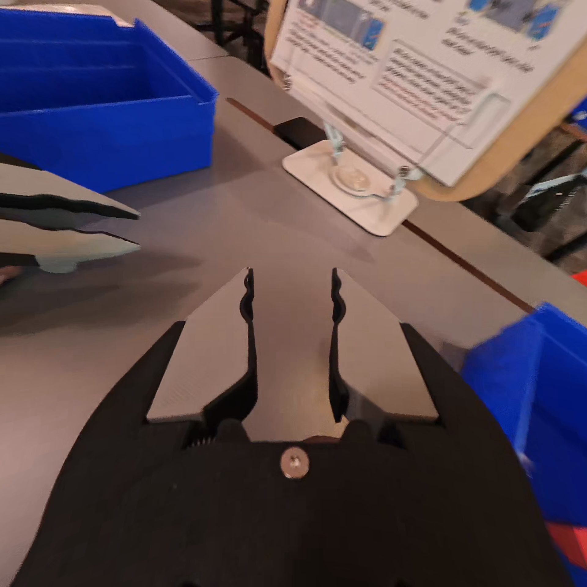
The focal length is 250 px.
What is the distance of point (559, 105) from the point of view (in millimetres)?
200

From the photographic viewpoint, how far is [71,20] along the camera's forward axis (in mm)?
318

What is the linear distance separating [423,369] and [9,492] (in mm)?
278

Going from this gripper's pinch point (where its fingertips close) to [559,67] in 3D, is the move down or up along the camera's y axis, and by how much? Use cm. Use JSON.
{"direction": "up", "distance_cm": 16.2}

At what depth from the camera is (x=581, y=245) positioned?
549mm

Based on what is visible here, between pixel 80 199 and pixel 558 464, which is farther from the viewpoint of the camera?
pixel 558 464

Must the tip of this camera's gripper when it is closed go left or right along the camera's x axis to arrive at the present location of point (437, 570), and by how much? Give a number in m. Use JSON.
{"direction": "right", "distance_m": 0.022}

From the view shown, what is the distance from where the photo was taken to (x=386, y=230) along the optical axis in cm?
40.0

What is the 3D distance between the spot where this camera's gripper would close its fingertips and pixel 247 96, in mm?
564

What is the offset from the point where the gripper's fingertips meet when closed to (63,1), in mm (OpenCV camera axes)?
(-514, -637, 397)

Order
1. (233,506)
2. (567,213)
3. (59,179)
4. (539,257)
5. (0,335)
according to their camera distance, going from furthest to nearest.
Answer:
(567,213) > (539,257) > (0,335) > (59,179) > (233,506)

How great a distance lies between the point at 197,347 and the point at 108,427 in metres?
0.030

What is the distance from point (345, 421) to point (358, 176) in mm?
404

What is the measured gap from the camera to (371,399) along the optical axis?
6.6cm

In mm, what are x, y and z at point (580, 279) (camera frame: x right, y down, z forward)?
(1538, -76, 1321)

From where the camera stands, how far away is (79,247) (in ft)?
0.600

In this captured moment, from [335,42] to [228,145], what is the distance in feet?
0.719

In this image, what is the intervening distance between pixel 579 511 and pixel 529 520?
361 mm

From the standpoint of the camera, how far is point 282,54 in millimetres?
314

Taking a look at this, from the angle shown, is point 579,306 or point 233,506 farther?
point 579,306

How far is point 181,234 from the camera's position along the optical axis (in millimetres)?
310

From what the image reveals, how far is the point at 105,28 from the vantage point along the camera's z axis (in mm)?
341

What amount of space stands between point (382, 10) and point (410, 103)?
87mm

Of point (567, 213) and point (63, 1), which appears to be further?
point (567, 213)

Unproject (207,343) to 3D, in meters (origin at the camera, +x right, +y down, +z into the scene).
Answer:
(-0.029, 0.017, 0.083)

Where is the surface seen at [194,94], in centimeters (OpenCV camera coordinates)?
(-13.6, -27.2, 33.7)

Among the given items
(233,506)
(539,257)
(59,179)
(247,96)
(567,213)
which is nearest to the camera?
(233,506)
